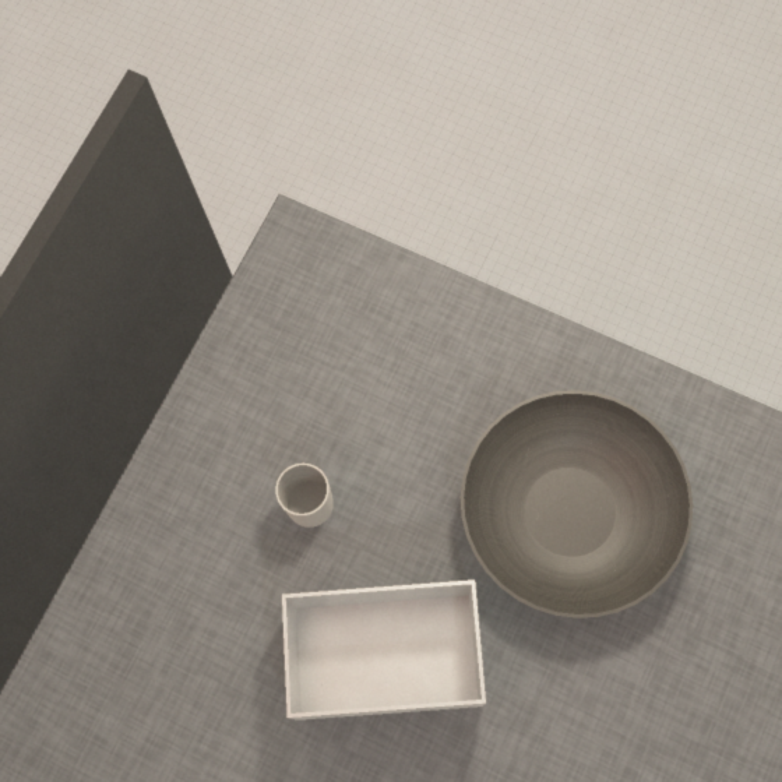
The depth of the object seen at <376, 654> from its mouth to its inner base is 7.8 cm.
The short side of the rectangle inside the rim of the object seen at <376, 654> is 9.2 cm.
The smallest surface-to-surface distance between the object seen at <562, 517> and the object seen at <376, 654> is 1.5 cm.
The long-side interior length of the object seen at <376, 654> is 15.3 cm.
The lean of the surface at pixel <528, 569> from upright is 57 degrees.
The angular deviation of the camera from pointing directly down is 17 degrees.
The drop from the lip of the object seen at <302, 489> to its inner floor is 5.9 cm.
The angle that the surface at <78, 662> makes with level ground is 0 degrees.
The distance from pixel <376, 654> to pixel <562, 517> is 20.4 cm.
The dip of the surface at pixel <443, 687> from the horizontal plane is 0 degrees.
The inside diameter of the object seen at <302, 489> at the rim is 4.2 cm.
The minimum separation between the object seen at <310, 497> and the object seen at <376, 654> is 6.7 cm.
